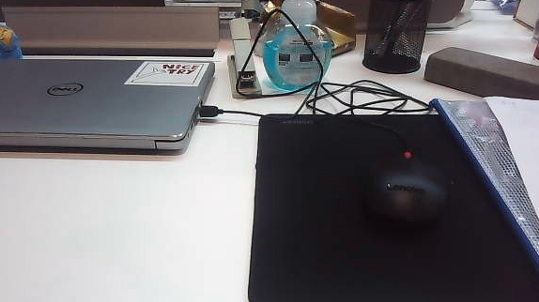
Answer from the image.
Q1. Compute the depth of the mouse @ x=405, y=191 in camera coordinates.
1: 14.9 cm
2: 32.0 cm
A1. 2

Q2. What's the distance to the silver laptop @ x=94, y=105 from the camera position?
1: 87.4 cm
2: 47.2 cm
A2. 2

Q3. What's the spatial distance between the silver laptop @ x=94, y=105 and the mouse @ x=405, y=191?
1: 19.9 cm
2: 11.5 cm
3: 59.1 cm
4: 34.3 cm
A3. 4

